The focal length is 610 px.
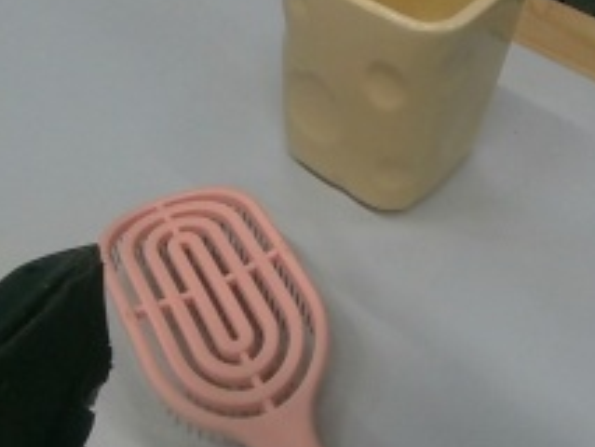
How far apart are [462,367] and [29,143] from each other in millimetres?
253

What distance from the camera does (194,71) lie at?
0.372 m

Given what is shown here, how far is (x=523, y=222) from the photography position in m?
0.305

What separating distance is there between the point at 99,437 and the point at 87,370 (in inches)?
6.76

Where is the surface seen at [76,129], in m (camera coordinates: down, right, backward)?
(-0.052, -0.123, -0.341)

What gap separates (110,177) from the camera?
0.319 meters

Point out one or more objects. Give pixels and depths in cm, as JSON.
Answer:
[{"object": "pink hairbrush", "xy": [219, 311], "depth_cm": 23.9}, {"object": "yellow cup", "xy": [403, 48], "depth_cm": 22.5}]

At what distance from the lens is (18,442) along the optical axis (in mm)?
68

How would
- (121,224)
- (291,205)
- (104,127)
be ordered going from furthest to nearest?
(104,127) → (291,205) → (121,224)

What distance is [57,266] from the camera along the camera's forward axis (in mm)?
84

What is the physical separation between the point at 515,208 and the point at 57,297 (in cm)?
27.4

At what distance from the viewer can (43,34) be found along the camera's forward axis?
0.393m

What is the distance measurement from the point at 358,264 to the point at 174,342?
0.335 ft

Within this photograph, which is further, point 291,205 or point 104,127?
point 104,127

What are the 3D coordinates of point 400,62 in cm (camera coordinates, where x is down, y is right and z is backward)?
(-6.0, 3.9, -23.0)

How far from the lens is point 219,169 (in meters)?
0.324

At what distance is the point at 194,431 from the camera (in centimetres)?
23.8

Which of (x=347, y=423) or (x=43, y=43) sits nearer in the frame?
(x=347, y=423)
